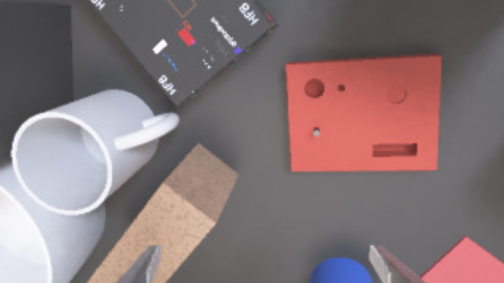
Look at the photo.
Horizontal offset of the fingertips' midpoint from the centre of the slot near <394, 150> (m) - 0.081 m
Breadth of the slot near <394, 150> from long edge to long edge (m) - 0.010 m
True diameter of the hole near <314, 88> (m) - 0.015 m
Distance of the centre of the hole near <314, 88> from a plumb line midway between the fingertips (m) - 0.052 m
